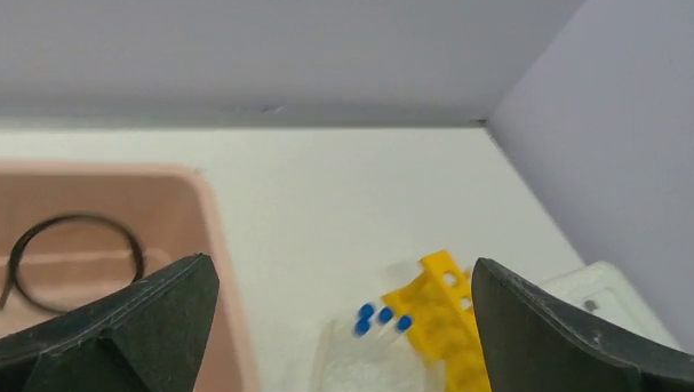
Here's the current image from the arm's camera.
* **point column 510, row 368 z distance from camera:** 4.2 in.
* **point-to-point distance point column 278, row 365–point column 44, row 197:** 10.0 in.
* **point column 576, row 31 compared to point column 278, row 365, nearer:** Point column 278, row 365.
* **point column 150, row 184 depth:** 15.4 in.
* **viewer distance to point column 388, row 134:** 31.7 in.
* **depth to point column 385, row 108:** 32.8 in.
